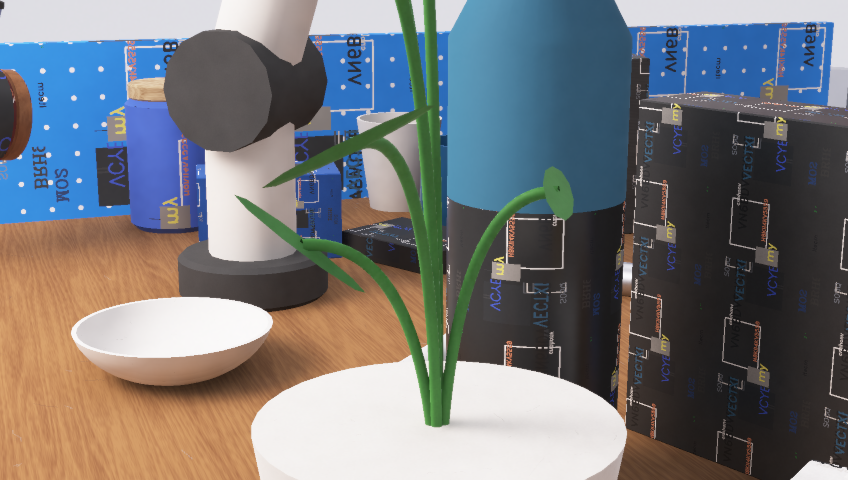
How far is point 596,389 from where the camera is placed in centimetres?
60.9

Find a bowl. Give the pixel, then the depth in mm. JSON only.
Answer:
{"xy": [172, 337], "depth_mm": 865}

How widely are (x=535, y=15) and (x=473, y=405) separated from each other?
198mm

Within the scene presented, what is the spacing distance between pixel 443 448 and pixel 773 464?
0.303m

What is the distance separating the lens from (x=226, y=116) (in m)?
0.921

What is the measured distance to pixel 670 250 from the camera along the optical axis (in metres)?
0.685

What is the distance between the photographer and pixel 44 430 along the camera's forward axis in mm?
727

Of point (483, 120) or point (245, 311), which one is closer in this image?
point (483, 120)

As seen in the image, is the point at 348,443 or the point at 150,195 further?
the point at 150,195

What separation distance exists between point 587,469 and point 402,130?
88.4cm

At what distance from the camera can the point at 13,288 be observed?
101.4 centimetres

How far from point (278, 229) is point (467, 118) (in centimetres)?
20.6

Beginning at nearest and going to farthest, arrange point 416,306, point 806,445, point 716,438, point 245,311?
point 806,445 → point 716,438 → point 245,311 → point 416,306

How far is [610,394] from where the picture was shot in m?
0.620

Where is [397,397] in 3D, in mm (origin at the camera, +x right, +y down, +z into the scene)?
(-10, 57, 458)

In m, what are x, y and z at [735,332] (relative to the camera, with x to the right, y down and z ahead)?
(0.164, 0.049, 0.660)

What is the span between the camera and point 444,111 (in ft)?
4.756

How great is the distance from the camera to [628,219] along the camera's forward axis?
3.929 ft
